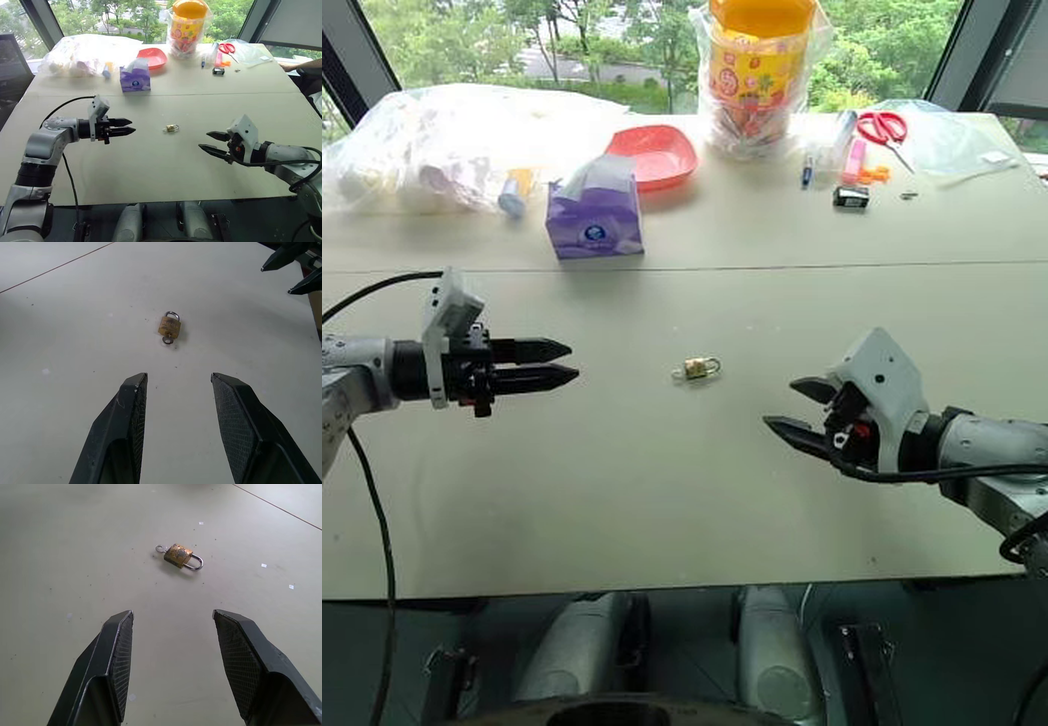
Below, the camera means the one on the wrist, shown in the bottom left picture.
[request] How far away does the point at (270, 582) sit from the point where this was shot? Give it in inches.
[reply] 8.5 in
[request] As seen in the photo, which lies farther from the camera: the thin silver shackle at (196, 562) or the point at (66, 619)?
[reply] The thin silver shackle at (196, 562)
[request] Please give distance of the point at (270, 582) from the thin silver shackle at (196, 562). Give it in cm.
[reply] 8.4 cm
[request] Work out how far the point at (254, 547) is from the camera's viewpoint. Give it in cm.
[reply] 24.3 cm
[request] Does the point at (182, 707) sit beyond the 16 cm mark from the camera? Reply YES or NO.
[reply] NO
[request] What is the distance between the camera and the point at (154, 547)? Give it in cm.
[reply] 23.7 cm
